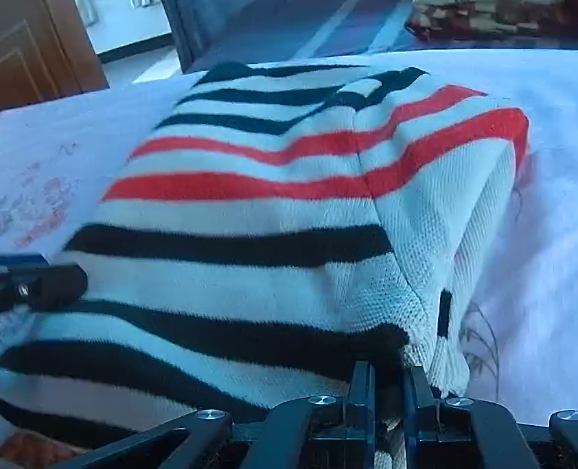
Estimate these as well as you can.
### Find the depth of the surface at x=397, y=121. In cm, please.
24.0cm

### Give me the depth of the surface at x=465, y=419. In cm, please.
8.6cm

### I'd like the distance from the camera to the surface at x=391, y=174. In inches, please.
8.3in

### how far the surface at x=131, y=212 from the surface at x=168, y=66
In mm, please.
3082mm

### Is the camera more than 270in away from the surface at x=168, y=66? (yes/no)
No

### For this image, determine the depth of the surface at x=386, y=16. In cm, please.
132.7cm

